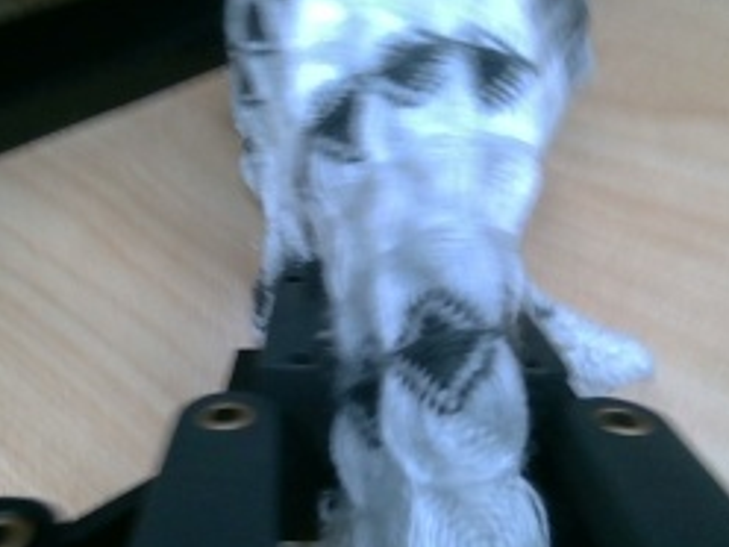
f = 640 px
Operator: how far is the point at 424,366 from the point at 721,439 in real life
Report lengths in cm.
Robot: 7.3 cm
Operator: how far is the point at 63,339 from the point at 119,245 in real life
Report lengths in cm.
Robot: 2.2 cm
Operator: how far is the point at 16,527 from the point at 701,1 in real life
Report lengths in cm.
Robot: 20.8 cm
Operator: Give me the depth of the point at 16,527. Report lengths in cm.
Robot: 5.8 cm
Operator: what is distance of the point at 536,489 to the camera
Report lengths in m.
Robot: 0.076 m
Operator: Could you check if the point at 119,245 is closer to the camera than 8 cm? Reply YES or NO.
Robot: NO
